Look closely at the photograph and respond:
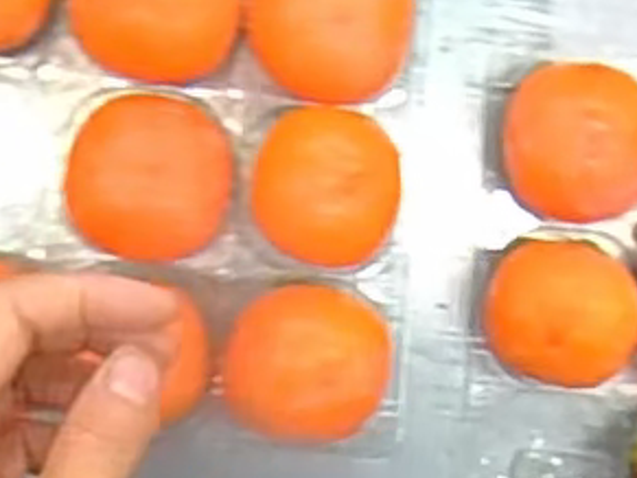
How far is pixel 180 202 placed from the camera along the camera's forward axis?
1.284 ft

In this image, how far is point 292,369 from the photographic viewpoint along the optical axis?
1.269ft

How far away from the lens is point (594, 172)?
0.391 meters

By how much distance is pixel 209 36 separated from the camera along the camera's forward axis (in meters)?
0.395

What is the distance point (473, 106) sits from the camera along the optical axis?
430 millimetres

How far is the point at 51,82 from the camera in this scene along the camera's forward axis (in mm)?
422

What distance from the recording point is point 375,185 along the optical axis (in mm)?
392

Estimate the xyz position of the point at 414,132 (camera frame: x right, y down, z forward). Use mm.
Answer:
(33, -36, 432)

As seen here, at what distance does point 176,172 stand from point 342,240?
0.053 m

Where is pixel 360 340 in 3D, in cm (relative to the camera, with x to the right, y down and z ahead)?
(1.3, 3.1, 39.5)

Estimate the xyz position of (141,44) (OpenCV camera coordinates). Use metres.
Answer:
(-0.051, -0.057, 0.389)

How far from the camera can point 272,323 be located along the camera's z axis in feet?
1.290

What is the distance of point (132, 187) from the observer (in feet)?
1.269
